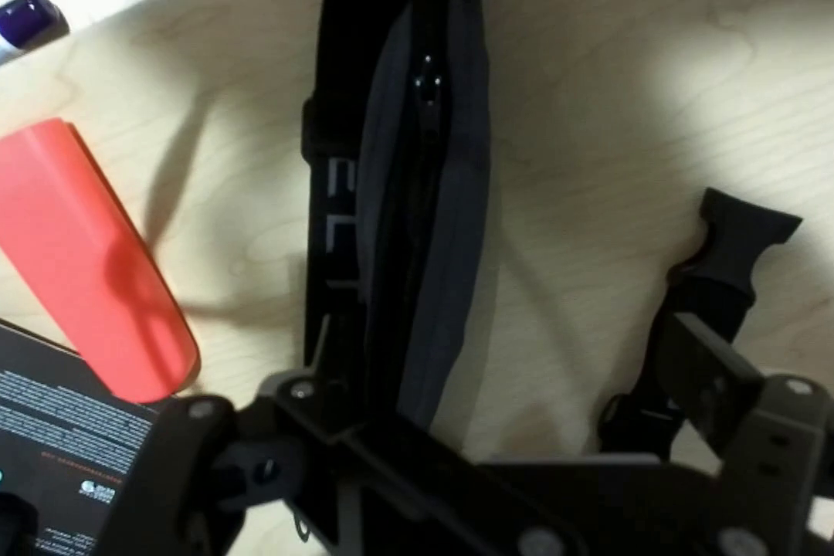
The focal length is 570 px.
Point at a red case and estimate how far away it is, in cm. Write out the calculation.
Pixel: (77, 262)
Edges: (36, 297), (134, 228)
Apparent span = √((134 − 36)² + (297 − 228)²) = 120 px
Physical span ≈ 4.2 cm
Distance = focal length × physical span ÷ apparent span = 570 × 4.2 ÷ 120 = 19.9 cm
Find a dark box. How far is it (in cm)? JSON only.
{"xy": [46, 417], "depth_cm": 23.4}
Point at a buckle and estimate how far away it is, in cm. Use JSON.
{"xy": [733, 240], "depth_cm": 20.9}
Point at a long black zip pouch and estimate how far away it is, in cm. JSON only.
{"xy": [423, 232], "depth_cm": 18.9}
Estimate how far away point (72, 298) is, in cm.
20.9
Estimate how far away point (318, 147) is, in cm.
19.9
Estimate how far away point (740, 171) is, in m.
0.213
